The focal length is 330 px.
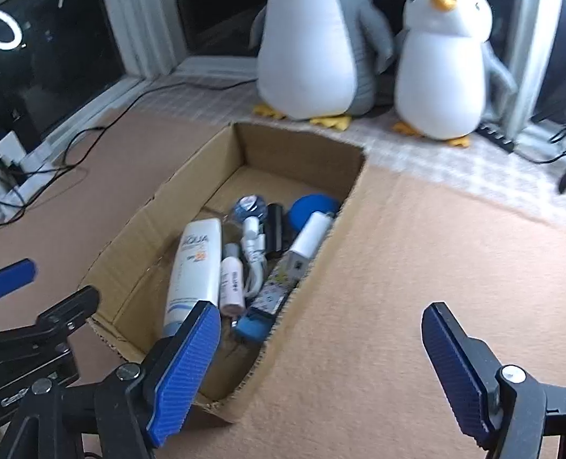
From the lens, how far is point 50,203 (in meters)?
0.440

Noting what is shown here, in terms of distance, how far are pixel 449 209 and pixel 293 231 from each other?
17.1 centimetres

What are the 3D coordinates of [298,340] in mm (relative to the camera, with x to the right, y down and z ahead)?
(12, 92, 262)

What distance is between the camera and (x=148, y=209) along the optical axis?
304 millimetres

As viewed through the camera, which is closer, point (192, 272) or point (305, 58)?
point (192, 272)

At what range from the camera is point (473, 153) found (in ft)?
1.245

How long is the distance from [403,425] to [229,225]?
0.250 meters

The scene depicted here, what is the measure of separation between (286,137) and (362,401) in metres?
0.270

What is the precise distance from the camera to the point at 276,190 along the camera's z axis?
36.8 centimetres

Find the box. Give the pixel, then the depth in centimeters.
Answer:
(148, 222), 30.7 centimeters

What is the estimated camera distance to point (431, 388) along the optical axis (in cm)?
21.7

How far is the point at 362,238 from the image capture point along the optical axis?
0.318 m

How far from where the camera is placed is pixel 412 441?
0.637 feet

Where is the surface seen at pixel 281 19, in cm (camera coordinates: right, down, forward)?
(-0.9, -27.2, 36.7)

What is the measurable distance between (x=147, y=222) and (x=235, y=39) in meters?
0.478

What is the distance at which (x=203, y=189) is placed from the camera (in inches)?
14.27

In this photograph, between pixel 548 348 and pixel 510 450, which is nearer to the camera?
pixel 510 450
